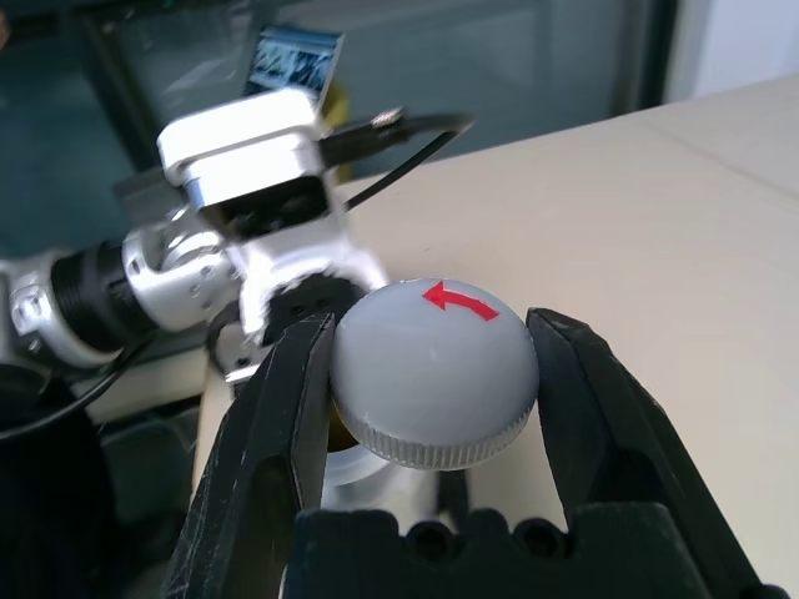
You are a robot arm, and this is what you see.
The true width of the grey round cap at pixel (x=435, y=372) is 4.7 centimeters.
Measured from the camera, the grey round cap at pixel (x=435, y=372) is 10.8 centimeters away.
